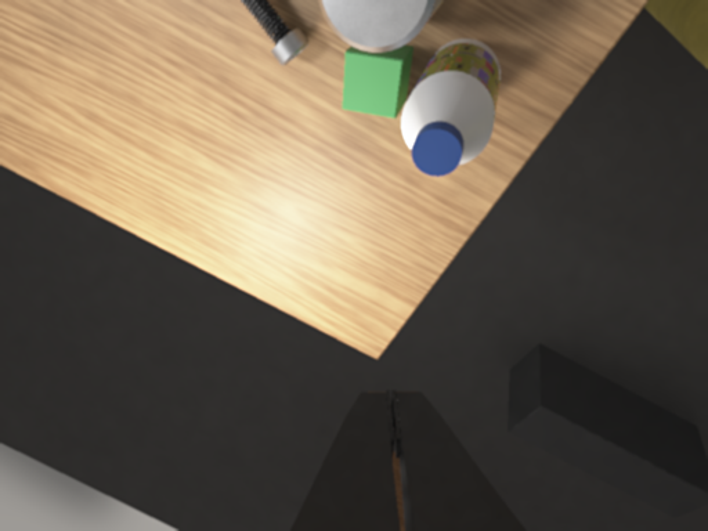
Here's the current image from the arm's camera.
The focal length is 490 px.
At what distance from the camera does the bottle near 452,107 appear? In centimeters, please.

29.9 cm.

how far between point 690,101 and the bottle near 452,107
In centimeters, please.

121.7 cm.

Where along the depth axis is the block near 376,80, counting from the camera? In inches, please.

15.1 in.

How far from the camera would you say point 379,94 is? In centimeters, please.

38.9 cm.

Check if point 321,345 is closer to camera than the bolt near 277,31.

No.

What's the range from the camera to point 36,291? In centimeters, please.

246.0 cm.

